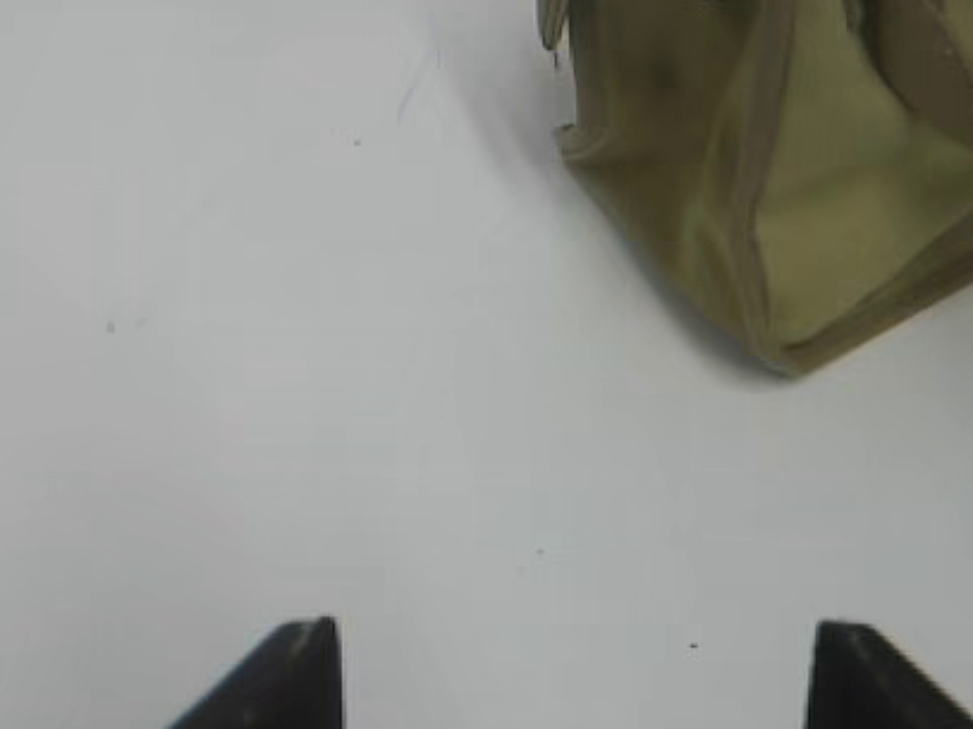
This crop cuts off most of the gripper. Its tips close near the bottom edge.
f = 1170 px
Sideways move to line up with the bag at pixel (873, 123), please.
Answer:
The off-center distance of the bag at pixel (873, 123) from the gripper centerline is 96 millimeters right.
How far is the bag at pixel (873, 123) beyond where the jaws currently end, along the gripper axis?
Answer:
Along the gripper's pointing direction, the bag at pixel (873, 123) lies ahead of the fingertips by 270 millimeters.
